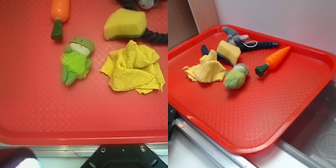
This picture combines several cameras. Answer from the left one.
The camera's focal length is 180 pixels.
How wide must the gripper open to fit around the yellow cloth seen at (134, 68) in m?
0.083 m.

